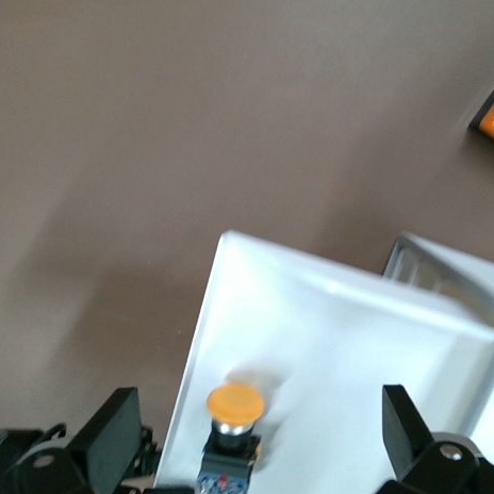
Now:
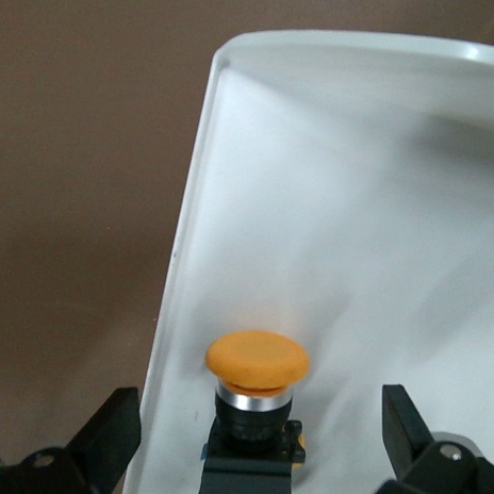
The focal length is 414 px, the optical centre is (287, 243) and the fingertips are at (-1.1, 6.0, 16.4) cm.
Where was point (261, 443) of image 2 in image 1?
[234, 449]
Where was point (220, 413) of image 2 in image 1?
[213, 431]
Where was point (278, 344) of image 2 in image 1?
[247, 397]
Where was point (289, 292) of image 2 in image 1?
[258, 366]
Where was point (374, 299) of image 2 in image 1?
[306, 374]
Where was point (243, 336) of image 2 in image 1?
[228, 390]
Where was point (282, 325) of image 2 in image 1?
[252, 383]
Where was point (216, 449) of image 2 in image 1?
[210, 449]
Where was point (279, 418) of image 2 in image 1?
[244, 437]
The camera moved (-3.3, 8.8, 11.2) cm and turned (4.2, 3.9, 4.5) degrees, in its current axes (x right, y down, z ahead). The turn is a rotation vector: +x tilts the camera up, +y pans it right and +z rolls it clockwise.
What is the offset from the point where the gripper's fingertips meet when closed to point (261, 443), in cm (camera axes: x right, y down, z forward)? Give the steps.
Match in image 1: (234, 449)
Lens distortion: small
Corrected for the turn = (234, 449) rotated by (-4.2, -3.9, -4.5) degrees = (221, 496)
Parallax in y = 496 - 443 = 53 px
Pixels from centre = 496 - 243 = 253 px
Depth = (focal length * move down - pixels from centre * move ahead) / parallax = (414 * 8.8 - 253 * 11.2) / 53 = (3643.2 - 2833.6) / 53 = 809.6 / 53 = 15.3 cm
Right of the camera = (x - centre x) * depth / focal length = (261 - 287) * 15.3 / 414 = -1.0 cm
Down from the camera = (y - centre y) * depth / focal length = (443 - 243) * 15.3 / 414 = 7.4 cm
Offset = (right, down, depth) - fingertips = (-1.0, 7.4, 15.3) - (-1.1, 6.0, 16.4) = (0.1, 1.4, -1.1) cm
If I closed now, would that point be between the fingertips? maybe
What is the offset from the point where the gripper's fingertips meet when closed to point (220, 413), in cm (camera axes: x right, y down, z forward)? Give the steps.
Match in image 1: (213, 431)
Lens distortion: small
Corrected for the turn = (213, 431) rotated by (-4.2, -3.9, -4.5) degrees = (197, 479)
Parallax in y = 479 - 413 = 66 px
Pixels from centre = 479 - 243 = 236 px
Depth = (focal length * move down - pixels from centre * move ahead) / parallax = (414 * 8.8 - 236 * 11.2) / 66 = (3643.2 - 2643.2) / 66 = 1000 / 66 = 15.2 cm
Right of the camera = (x - centre x) * depth / focal length = (220 - 287) * 15.2 / 414 = -2.5 cm
Down from the camera = (y - centre y) * depth / focal length = (413 - 243) * 15.2 / 414 = 6.2 cm
Offset = (right, down, depth) - fingertips = (-2.5, 6.2, 15.2) - (-1.1, 6.0, 16.4) = (-1.4, 0.2, -1.2) cm
If I closed now, would that point be between the fingertips? yes
